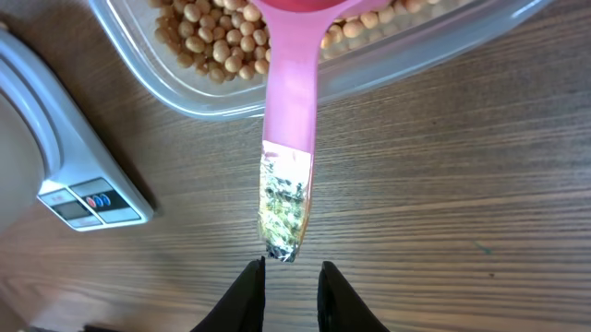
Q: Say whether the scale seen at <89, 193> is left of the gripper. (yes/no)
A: Yes.
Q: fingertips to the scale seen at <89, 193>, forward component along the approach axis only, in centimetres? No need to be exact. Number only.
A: 18
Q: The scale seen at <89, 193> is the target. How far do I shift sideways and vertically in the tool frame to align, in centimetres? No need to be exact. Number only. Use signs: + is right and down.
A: -20, 8
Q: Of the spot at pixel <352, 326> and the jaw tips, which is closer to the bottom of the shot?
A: The spot at pixel <352, 326>.
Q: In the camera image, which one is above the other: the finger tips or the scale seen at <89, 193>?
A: The scale seen at <89, 193>.
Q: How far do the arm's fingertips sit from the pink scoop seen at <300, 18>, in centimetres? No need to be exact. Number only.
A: 8
